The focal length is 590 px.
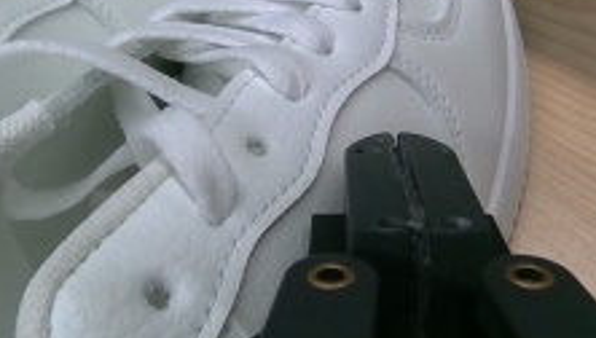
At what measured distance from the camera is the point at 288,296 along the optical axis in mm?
68

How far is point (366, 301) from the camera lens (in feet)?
0.217

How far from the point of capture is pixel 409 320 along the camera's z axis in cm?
8.0

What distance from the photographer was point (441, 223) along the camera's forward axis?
0.079 meters

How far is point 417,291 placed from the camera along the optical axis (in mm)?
78

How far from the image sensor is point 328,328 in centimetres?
6.2

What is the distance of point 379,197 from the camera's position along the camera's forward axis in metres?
0.087

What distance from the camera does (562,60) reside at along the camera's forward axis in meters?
0.184

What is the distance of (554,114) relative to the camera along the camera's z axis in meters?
0.176

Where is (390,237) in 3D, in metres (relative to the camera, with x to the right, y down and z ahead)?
(0.013, 0.009, 0.078)
